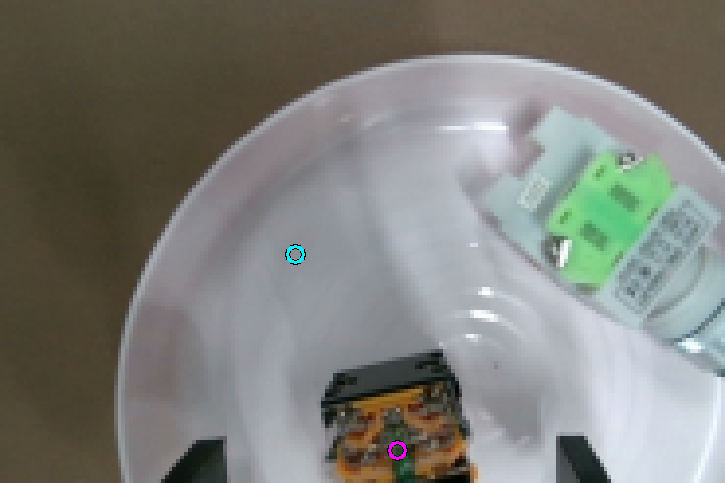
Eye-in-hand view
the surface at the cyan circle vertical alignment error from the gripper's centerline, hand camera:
0.057 meters up
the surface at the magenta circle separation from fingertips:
0.029 meters
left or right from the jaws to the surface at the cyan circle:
left
